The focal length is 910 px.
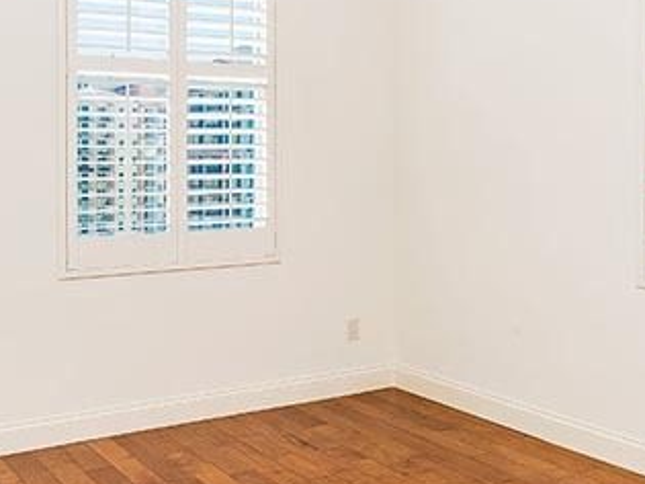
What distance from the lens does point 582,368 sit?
3813 mm

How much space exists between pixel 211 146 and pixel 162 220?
41cm

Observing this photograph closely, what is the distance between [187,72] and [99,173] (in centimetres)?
62

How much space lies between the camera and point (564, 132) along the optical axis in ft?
12.6

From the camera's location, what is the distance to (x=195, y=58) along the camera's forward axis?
4006mm

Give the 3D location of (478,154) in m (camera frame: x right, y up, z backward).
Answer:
(0.72, 0.41, -4.28)

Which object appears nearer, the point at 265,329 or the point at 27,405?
the point at 27,405

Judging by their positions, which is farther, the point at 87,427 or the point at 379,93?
the point at 379,93

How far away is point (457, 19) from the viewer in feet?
14.3

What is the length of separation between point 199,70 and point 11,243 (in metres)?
1.14

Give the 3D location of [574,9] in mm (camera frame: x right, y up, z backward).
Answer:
(1016, 945, -3773)

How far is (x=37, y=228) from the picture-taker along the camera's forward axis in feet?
12.0

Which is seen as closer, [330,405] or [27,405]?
[27,405]

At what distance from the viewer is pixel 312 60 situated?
4415mm

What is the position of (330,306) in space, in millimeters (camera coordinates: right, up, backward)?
(37, -322, -4575)

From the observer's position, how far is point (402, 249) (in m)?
4.74

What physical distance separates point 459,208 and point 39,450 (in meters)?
2.21

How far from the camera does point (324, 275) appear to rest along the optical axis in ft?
14.9

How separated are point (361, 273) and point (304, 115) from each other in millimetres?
872

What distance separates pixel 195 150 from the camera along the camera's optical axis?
403 centimetres

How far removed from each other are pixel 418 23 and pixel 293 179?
1.02m
